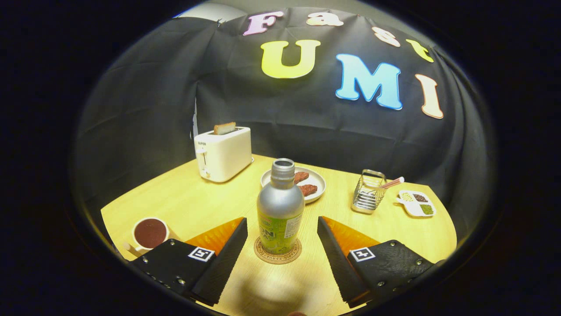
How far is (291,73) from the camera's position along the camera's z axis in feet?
1.80

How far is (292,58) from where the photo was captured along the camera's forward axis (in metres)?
0.51

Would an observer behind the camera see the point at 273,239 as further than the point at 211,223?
No

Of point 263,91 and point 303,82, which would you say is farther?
point 263,91

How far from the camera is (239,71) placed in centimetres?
62.8

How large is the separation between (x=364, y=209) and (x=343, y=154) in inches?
14.09

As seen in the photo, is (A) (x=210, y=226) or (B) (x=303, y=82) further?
(B) (x=303, y=82)

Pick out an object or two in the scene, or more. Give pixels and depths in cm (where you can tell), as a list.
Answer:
- wooden worktop (188, 197): 35.9 cm
- bottle (280, 208): 14.6 cm
- wire rack (369, 192)
- toaster (224, 152): 42.5 cm
- round coaster (278, 256): 20.7 cm
- plate (317, 181): 43.9 cm

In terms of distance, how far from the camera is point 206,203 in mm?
340

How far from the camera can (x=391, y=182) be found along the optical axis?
246mm

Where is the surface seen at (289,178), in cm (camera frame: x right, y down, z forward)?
(0.6, 1.8, 14.9)

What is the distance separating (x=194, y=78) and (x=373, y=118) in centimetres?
116.3

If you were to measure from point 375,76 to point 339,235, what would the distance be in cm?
69.0

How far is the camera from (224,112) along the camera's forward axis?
767 mm

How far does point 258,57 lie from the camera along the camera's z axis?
1.834ft

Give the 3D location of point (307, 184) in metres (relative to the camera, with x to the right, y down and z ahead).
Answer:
(0.063, 0.066, 0.391)

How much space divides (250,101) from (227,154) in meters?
0.42

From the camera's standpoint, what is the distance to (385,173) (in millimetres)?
556
